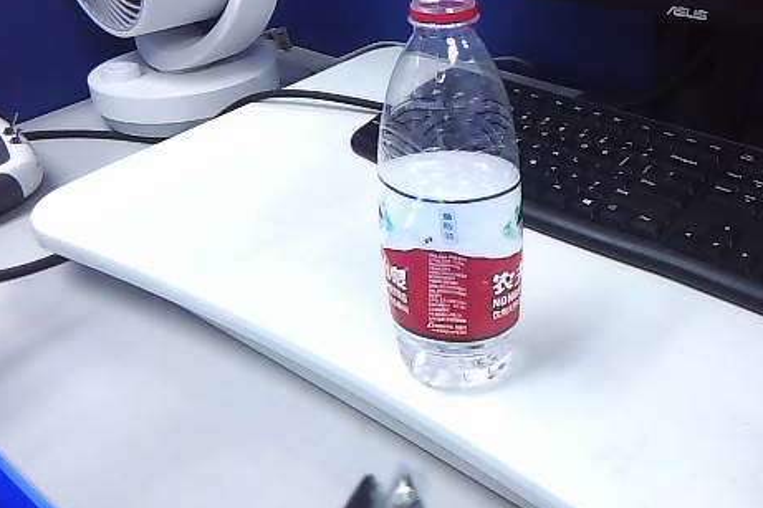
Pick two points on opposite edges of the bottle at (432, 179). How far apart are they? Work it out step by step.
Actual size ≈ 6.8 cm
Edges: (381, 181), (519, 177)
Size in the image = √((519 - 381)² + (181 - 177)²) = 138 px
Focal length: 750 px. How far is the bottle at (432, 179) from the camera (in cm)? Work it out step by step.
Distance = focal length · actual size / size in the image = 750 · 6.8 / 138 = 37.0 cm
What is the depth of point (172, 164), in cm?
65.3
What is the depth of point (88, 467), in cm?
42.8
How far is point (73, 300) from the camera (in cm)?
55.7
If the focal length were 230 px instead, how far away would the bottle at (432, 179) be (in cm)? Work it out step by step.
Distance = focal length · actual size / size in the image = 230 · 6.8 / 138 = 11.3 cm
